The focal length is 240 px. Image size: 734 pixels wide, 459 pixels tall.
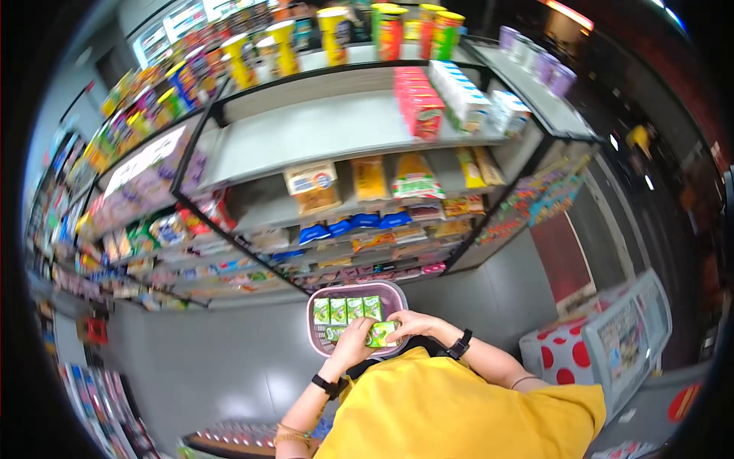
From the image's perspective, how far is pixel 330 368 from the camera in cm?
47.0

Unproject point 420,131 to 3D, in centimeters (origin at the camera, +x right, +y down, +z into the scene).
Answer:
(9.1, -21.5, 50.7)

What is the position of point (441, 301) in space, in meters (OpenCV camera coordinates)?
(0.434, 0.547, 1.588)

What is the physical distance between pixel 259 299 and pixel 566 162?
185.2 cm

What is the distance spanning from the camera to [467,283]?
5.747 ft

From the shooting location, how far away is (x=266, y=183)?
0.735 m

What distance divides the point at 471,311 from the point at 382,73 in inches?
67.36

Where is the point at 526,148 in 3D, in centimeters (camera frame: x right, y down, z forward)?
(42.8, -22.5, 57.2)

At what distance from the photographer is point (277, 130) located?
56.0cm

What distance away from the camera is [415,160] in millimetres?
728

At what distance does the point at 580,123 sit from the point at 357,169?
0.852m

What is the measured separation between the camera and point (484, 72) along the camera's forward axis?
2.025ft

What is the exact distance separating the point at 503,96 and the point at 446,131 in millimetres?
195

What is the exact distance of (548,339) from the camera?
1124mm

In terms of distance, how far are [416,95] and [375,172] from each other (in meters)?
0.257

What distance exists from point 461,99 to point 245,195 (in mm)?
715

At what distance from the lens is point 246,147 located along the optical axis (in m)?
0.548

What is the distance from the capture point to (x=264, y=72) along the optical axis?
63.1cm
